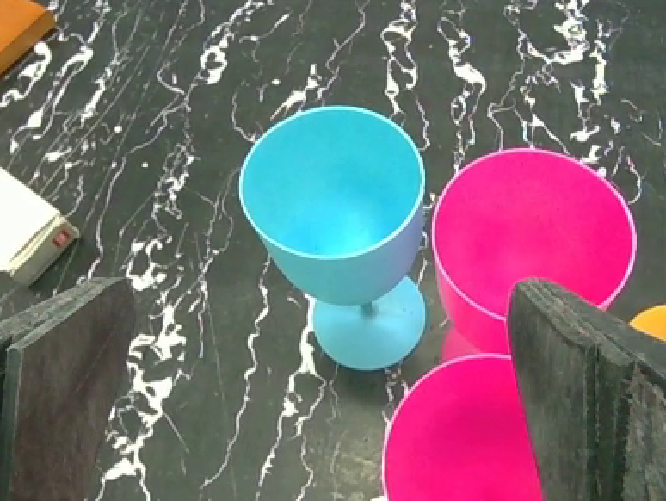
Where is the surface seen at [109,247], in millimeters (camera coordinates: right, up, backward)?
(-164, 3, -503)

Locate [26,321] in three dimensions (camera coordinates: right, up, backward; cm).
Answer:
(-5.0, -1.2, -11.3)

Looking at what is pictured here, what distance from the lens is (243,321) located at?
0.459 meters

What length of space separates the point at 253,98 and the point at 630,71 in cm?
29.8

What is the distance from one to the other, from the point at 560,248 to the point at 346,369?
0.163 m

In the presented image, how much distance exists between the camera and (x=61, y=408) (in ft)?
0.385

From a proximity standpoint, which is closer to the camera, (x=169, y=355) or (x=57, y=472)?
(x=57, y=472)

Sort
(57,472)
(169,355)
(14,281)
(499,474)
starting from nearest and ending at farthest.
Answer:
1. (57,472)
2. (499,474)
3. (169,355)
4. (14,281)

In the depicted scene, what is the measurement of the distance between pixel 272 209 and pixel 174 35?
1.105ft

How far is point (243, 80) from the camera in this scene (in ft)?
1.842

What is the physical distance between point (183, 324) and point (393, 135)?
8.80 inches

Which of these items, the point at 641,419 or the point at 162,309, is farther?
the point at 162,309

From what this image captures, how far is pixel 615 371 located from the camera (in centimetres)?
9.5

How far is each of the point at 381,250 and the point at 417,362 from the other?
0.527 ft

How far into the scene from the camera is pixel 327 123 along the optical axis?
327 mm

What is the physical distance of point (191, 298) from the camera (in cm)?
47.3

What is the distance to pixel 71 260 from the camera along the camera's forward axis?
1.647 ft

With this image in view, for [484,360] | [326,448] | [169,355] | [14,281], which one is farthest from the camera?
[14,281]

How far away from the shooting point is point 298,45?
571 millimetres

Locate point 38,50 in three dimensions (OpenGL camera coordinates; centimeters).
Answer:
(-27.0, 18.3, -61.6)

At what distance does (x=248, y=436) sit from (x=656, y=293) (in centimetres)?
27.1

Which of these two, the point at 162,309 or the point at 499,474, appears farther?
the point at 162,309

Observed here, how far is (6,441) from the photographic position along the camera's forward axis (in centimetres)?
9.9
